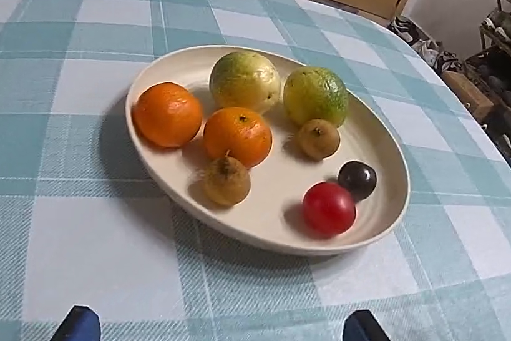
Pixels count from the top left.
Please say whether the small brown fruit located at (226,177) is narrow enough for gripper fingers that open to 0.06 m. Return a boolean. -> true
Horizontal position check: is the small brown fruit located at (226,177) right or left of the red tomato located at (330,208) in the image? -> left
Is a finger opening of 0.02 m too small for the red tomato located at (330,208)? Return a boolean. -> true
